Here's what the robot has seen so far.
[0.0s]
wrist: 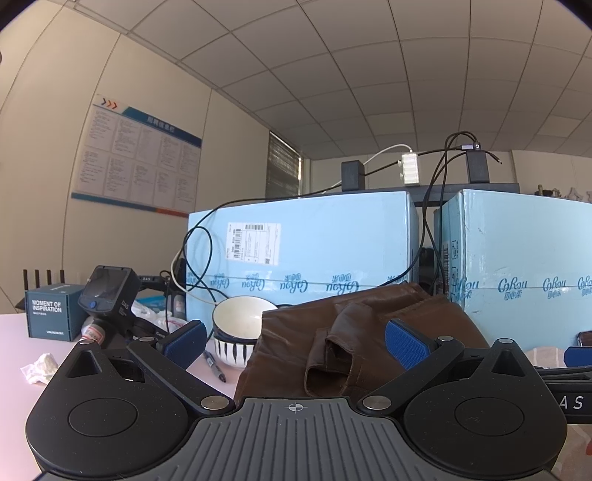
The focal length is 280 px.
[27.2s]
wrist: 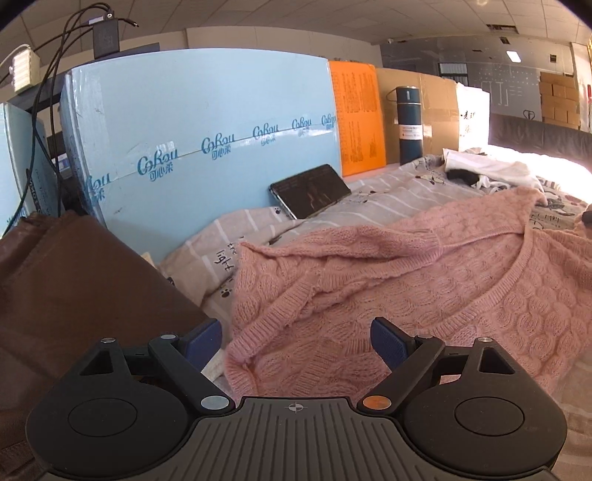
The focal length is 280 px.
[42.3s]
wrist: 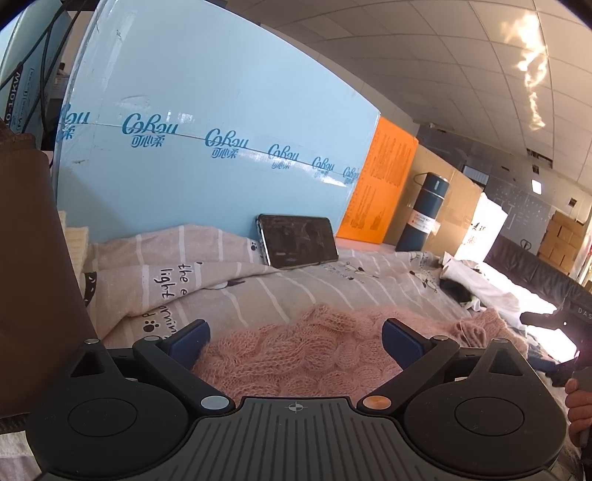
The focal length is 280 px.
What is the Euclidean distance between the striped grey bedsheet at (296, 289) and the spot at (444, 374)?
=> 8.5 inches
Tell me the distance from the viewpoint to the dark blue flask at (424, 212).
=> 23.8 inches
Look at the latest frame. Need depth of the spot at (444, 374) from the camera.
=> 3.0 inches
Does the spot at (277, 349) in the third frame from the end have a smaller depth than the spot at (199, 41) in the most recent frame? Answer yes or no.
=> no
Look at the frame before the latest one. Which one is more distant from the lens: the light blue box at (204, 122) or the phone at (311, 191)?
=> the phone
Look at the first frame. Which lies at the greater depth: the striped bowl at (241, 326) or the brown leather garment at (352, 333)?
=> the striped bowl
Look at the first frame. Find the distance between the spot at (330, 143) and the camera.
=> 148.1 inches
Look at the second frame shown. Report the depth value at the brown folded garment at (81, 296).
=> 5.9 inches
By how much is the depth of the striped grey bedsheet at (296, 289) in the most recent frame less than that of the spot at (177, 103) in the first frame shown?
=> 67.5 inches
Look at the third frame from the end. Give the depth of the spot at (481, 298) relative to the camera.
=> 12.2 inches
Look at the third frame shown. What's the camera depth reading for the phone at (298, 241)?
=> 15.1 inches
